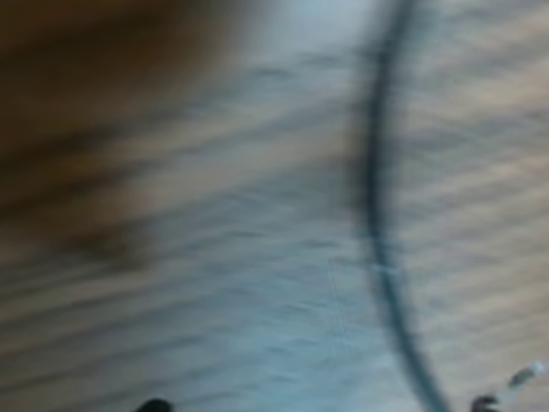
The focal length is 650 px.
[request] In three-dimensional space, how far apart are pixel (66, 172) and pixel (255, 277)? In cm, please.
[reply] 3.7 cm
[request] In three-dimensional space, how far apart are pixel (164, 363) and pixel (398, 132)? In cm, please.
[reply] 6.1 cm
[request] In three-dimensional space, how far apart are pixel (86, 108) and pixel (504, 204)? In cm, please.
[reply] 7.6 cm
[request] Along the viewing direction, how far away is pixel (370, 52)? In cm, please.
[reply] 10.5 cm
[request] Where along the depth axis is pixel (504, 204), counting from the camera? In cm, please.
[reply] 11.9 cm
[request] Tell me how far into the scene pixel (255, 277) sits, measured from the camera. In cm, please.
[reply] 11.9 cm
